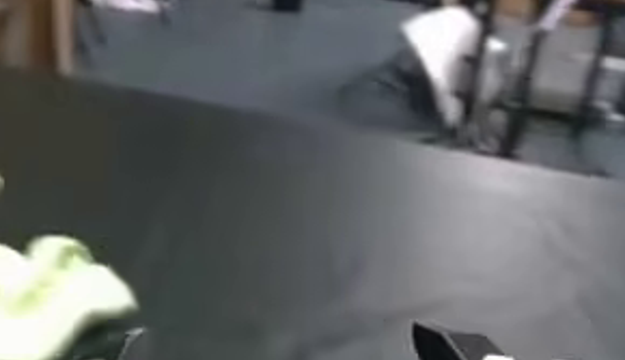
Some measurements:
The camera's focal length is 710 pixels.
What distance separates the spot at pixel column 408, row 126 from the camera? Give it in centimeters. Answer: 318.6 centimeters
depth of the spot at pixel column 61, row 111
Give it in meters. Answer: 0.556 meters
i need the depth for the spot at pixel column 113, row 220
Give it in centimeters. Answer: 40.9 centimeters
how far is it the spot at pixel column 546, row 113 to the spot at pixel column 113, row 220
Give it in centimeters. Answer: 340.5 centimeters
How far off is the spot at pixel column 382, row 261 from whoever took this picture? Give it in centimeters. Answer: 40.8 centimeters
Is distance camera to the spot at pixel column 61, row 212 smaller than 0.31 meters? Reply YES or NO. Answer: NO
